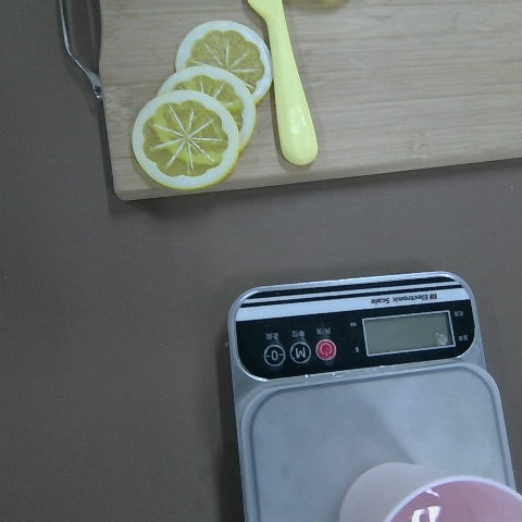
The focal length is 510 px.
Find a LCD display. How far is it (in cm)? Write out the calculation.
Location: (407, 334)
Edge pixels: (364, 337), (452, 328)
Size in the image = sqrt((452 - 364)**2 + (337 - 328)**2) = 88 px
Actual size ~ 5.3 cm
Depth = focal length * actual size / size in the image = 510 * 5.3 / 88 = 30.7 cm
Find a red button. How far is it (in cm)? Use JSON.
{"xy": [325, 351], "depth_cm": 28.0}
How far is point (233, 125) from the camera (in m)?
0.29
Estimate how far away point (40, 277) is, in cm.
28.1
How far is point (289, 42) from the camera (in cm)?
31.2
